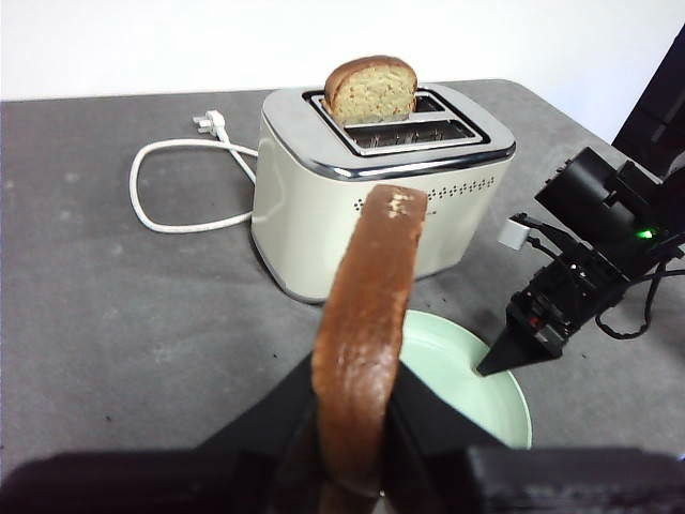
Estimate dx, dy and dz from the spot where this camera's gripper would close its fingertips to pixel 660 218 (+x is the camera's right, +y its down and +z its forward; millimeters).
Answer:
(221, -54, 215)

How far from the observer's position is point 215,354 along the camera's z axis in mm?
453

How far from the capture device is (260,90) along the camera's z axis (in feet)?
2.772

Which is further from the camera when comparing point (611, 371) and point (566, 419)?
point (611, 371)

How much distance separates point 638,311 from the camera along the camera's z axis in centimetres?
62.5

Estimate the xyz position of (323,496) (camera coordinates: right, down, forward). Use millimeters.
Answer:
(-6, 50, 101)

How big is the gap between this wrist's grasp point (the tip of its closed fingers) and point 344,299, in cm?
4.2

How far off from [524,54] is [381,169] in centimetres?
89.6

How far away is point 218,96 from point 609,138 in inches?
52.08

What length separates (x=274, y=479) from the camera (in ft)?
0.237

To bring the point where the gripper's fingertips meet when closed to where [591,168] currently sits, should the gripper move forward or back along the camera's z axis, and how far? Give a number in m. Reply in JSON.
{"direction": "forward", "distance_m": 0.235}

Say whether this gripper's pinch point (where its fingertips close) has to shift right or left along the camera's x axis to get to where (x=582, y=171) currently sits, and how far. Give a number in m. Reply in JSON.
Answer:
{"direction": "right", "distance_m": 0.175}

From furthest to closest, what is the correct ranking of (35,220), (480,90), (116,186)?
(480,90), (116,186), (35,220)

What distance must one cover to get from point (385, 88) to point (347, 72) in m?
0.047

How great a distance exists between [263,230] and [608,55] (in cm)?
119.1

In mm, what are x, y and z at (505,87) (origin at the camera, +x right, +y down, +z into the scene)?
(348, -382, 1094)

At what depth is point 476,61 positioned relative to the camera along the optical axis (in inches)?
41.79

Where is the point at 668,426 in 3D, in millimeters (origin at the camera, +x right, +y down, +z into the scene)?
(328, 175, 502)

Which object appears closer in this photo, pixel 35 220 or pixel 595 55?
pixel 35 220

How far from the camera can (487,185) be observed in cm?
49.3

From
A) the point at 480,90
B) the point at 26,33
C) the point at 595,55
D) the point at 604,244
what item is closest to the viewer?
the point at 604,244

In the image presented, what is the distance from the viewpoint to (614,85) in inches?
54.68

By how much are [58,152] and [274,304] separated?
0.355 meters

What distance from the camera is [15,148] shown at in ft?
1.977

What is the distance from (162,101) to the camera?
75.5 centimetres

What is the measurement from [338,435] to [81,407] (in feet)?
1.250

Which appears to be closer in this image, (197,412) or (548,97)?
(197,412)
